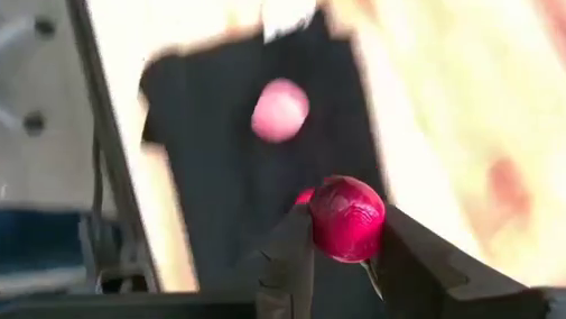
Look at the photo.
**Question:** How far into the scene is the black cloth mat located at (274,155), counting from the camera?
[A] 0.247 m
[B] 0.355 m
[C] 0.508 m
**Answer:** [A] 0.247 m

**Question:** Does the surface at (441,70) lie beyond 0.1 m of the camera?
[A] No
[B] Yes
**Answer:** [B] Yes

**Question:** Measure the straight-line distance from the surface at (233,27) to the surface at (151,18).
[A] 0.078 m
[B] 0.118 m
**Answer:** [A] 0.078 m

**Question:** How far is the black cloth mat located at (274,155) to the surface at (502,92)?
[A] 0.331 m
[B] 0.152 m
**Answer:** [B] 0.152 m

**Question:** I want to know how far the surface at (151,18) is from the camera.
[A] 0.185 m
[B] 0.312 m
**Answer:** [B] 0.312 m

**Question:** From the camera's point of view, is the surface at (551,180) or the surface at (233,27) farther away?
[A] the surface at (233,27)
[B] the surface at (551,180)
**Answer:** [A] the surface at (233,27)

